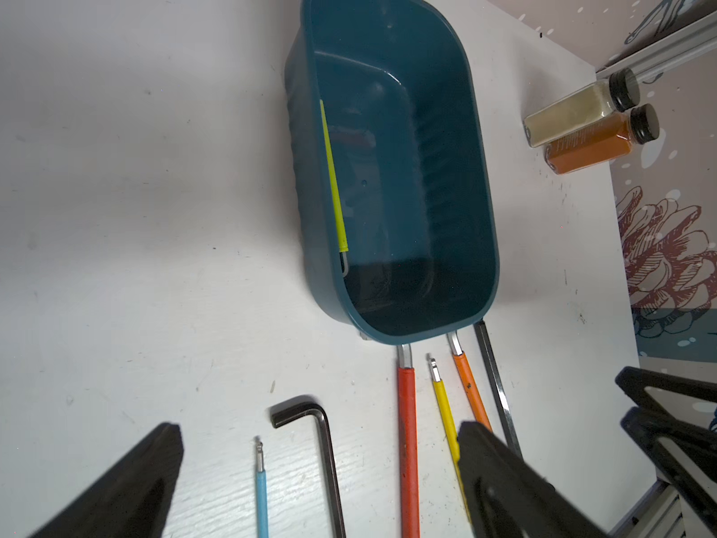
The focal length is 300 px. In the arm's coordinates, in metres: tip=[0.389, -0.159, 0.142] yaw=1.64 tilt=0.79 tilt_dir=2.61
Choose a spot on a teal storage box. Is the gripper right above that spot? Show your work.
Teal storage box: at (378, 58)
Going straight down, the gripper lands at: (228, 370)
Gap right in the picture ≈ 0.122 m
Gap up in the picture ≈ 0.257 m
Picture right, in the arm's axes = (cos(yaw), sin(yaw)) = (cos(1.64), sin(1.64)) = (-0.069, 0.998)
Picture up, in the arm's axes = (-sin(yaw), cos(yaw)) = (-0.998, -0.069)
Move = gap right · picture right + gap up · picture up = 0.122 · (-0.069, 0.998) + 0.257 · (-0.998, -0.069) = (-0.265, 0.104) m
Target = tip + move = (0.389, -0.159) + (-0.265, 0.104) = (0.124, -0.055) m
Length of the move = √((-0.265)² + 0.104²) = 0.285 m
Lined up (within 0.02 m)? 0.285 ≥ 0.02, so no
